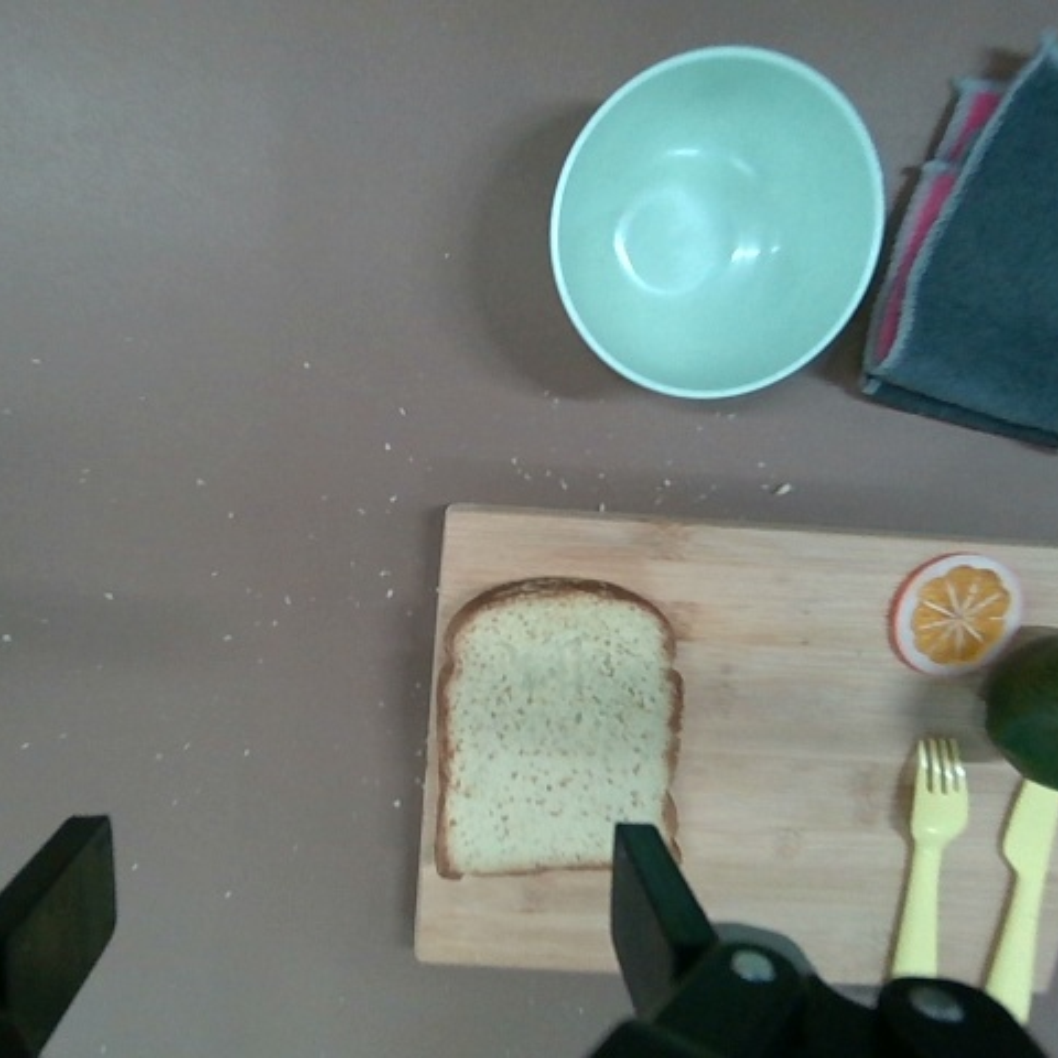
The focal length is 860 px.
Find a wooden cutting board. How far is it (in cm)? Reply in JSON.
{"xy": [805, 715], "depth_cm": 39.7}
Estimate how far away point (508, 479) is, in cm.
38.5
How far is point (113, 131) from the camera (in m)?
0.348
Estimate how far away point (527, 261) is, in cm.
36.1
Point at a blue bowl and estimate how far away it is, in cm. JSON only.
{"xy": [717, 225], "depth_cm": 34.3}
